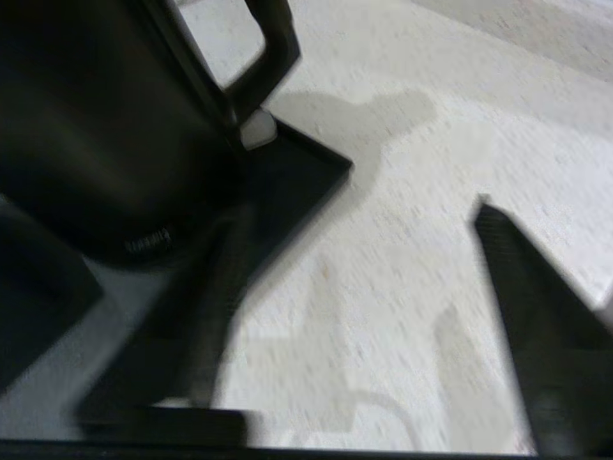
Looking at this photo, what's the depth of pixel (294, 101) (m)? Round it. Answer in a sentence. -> Pixel (294, 101) sits about 0.34 meters away.
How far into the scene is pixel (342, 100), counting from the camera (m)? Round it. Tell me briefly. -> About 0.33 meters from the camera.
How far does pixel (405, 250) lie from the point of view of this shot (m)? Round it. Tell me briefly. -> Close to 0.26 meters.
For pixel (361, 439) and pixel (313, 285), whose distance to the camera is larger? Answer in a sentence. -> I'd go with pixel (313, 285).
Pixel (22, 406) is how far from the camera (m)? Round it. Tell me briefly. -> Estimated at 0.25 meters.
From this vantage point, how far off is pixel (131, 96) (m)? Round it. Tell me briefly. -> 0.19 meters from the camera.
